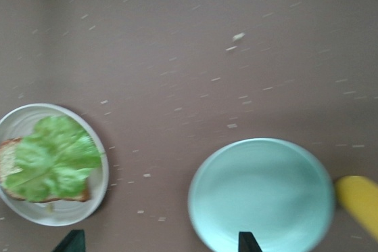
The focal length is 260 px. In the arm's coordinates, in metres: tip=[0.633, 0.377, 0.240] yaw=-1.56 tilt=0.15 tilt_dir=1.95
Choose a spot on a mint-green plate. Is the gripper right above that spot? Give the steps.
Mint-green plate: at (260, 198)
Where the gripper would land: (194, 154)
Offset right in the image ≈ 0.100 m
Offset up in the image ≈ -0.066 m
Image right, in the arm's axes = (cos(yaw), sin(yaw)) = (cos(-1.56), sin(-1.56)) = (0.011, -1.000)
Image up, in the arm's axes = (-sin(yaw), cos(yaw)) = (1.000, 0.011)
Move = offset right × image right + offset up × image up = 0.100 × (0.011, -1.000) + (-0.066) × (1.000, 0.011) = (-0.065, -0.101) m
New position = tip + move = (0.633, 0.377) + (-0.065, -0.101) = (0.568, 0.276) m
Distance to move = √((-0.065)² + (-0.101)²) = 0.120 m
Lined up (within 0.02 m)? 0.120 ≥ 0.02, so no
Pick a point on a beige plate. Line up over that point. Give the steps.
Beige plate: at (95, 194)
Where the gripper would land: (194, 154)
Offset right in the image ≈ -0.159 m
Offset up in the image ≈ -0.064 m
Image right, in the arm's axes = (cos(yaw), sin(yaw)) = (cos(-1.56), sin(-1.56)) = (0.011, -1.000)
Image up, in the arm's axes = (-sin(yaw), cos(yaw)) = (1.000, 0.011)
Move = offset right × image right + offset up × image up = -0.159 × (0.011, -1.000) + (-0.064) × (1.000, 0.011) = (-0.066, 0.158) m
New position = tip + move = (0.633, 0.377) + (-0.066, 0.158) = (0.567, 0.535) m
Distance to move = √((-0.066)² + 0.158²) = 0.171 m
Lined up to begin with (within 0.02 m)? 0.171 ≥ 0.02, so no
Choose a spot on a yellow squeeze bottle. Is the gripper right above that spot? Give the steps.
Yellow squeeze bottle: at (369, 212)
Where the gripper would land: (194, 154)
Offset right in the image ≈ 0.205 m
Offset up in the image ≈ -0.045 m
Image right, in the arm's axes = (cos(yaw), sin(yaw)) = (cos(-1.56), sin(-1.56)) = (0.011, -1.000)
Image up, in the arm's axes = (-sin(yaw), cos(yaw)) = (1.000, 0.011)
Move = offset right × image right + offset up × image up = 0.205 × (0.011, -1.000) + (-0.045) × (1.000, 0.011) = (-0.043, -0.205) m
New position = tip + move = (0.633, 0.377) + (-0.043, -0.205) = (0.590, 0.172) m
Distance to move = √((-0.043)² + (-0.205)²) = 0.209 m
Lined up (within 0.02 m)? 0.209 ≥ 0.02, so no
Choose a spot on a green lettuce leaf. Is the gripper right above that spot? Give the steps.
Green lettuce leaf: at (50, 157)
Where the gripper would land: (194, 154)
Offset right in the image ≈ -0.221 m
Offset up in the image ≈ -0.002 m
Image right, in the arm's axes = (cos(yaw), sin(yaw)) = (cos(-1.56), sin(-1.56)) = (0.011, -1.000)
Image up, in the arm's axes = (-sin(yaw), cos(yaw)) = (1.000, 0.011)
Move = offset right × image right + offset up × image up = -0.221 × (0.011, -1.000) + (-0.002) × (1.000, 0.011) = (-0.004, 0.221) m
New position = tip + move = (0.633, 0.377) + (-0.004, 0.221) = (0.629, 0.598) m
Distance to move = √((-0.004)² + 0.221²) = 0.221 m
Lined up (within 0.02 m)? 0.221 ≥ 0.02, so no
